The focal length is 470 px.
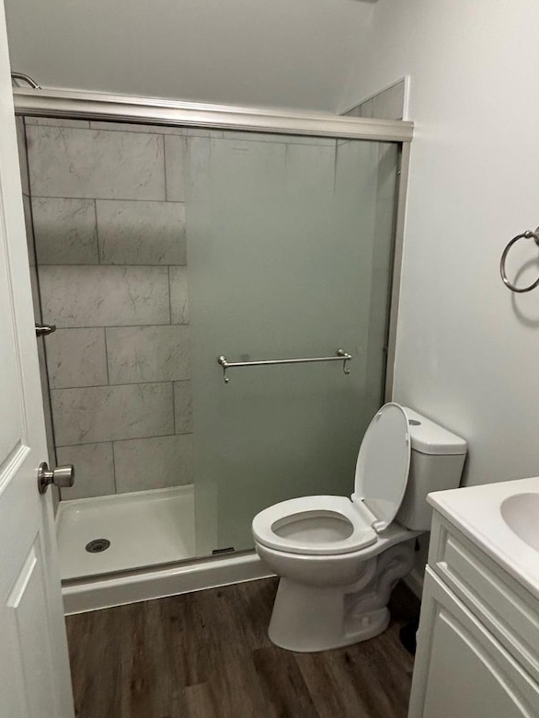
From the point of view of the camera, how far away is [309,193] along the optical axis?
6.20ft

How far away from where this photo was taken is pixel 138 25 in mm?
1934

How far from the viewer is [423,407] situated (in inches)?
74.7

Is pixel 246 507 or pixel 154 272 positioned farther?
pixel 154 272

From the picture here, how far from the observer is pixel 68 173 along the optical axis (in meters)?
2.31

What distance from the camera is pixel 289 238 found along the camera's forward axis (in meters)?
1.90

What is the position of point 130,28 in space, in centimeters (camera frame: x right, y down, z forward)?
(-58, -137, 194)

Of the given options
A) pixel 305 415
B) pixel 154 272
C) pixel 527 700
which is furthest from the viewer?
pixel 154 272

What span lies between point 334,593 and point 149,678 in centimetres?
70

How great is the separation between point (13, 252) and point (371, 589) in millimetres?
1684

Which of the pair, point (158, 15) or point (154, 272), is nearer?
point (158, 15)

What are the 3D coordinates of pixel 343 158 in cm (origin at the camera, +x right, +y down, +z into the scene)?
(30, -82, 191)

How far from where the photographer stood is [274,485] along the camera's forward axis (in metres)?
2.15

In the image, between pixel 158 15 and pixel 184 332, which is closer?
pixel 158 15

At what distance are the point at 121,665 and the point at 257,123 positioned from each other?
2011 mm

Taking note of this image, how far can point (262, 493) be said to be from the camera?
2138 mm

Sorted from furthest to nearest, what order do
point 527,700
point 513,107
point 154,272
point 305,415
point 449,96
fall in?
point 154,272, point 305,415, point 449,96, point 513,107, point 527,700

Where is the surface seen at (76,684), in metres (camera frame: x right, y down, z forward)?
(-0.65, 1.10, 1.59)

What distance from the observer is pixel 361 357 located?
2123 mm

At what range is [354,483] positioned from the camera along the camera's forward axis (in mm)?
2090

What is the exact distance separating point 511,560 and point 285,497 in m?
1.33

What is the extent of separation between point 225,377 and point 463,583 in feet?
3.75

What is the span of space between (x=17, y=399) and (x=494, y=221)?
1.41 metres
